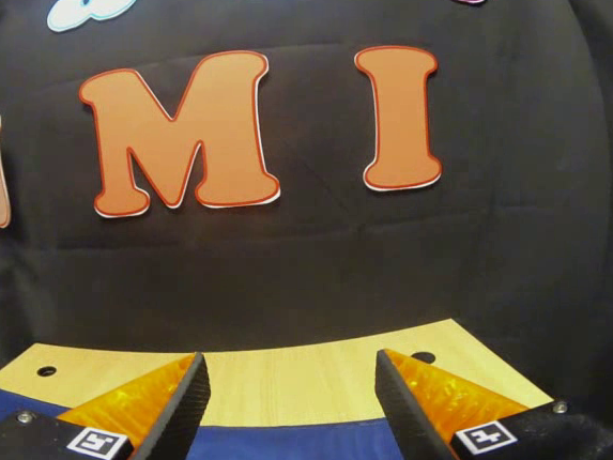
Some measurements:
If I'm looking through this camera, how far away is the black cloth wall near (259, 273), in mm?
624 millimetres.

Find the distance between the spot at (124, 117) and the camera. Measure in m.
0.502 metres.

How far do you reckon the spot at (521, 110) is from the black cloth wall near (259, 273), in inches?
25.9 inches.

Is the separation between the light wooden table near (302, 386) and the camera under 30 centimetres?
Nope.

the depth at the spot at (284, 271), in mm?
627 millimetres.

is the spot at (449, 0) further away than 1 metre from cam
Nope.

